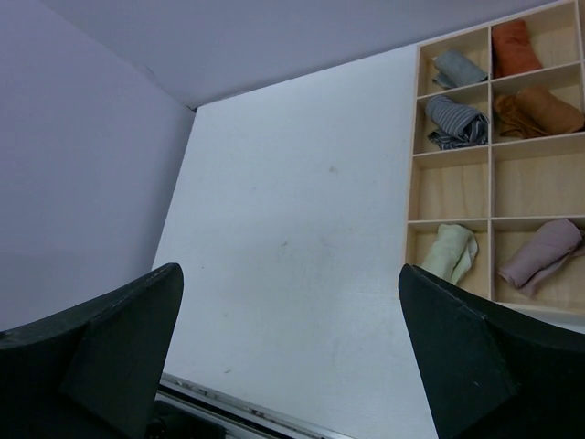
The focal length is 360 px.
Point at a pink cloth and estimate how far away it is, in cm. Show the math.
Pixel: (558, 242)
Edges: (510, 283), (577, 228)
Size in the image = √((577 − 510)² + (283 − 228)²) = 87 px
Real size ≈ 9.7 cm
Distance = focal length × real size / size in the image = 360 × 9.7 / 87 = 40.1 cm
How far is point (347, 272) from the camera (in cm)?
60.5
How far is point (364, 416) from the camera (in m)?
0.513
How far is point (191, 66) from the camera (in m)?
0.890
